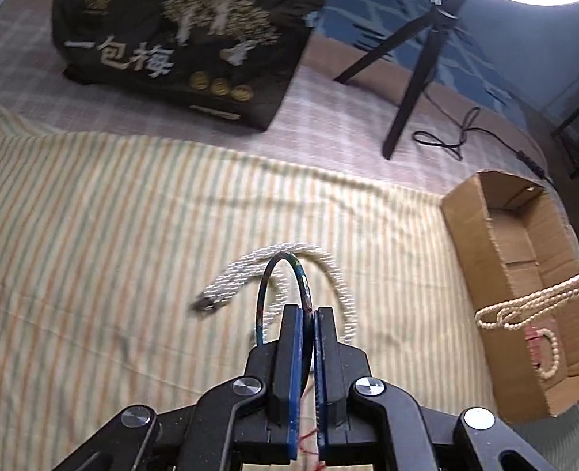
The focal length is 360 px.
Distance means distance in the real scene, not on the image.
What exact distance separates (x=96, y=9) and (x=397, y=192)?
33.5 centimetres

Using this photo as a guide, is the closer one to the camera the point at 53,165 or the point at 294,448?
the point at 294,448

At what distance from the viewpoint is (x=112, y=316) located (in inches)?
8.23

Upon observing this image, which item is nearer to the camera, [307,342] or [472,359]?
[307,342]

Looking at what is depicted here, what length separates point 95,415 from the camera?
0.578 ft

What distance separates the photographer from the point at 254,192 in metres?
0.291

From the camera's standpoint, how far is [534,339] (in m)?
0.323

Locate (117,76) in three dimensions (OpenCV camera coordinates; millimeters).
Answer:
(-160, -144, 276)

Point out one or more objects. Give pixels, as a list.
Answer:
- cardboard box (497, 232)
- thin dark bangle (273, 278)

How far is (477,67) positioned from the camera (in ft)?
2.416

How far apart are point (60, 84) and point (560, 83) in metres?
2.372

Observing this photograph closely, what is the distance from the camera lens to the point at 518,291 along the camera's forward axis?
351mm

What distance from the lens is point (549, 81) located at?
1543mm

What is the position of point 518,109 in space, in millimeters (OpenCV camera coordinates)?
(559, -307, 697)

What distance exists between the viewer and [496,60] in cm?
153.5

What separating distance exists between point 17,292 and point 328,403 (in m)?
0.224

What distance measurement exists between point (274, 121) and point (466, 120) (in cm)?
34.8

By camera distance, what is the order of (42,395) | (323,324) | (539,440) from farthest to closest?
(539,440) > (42,395) > (323,324)
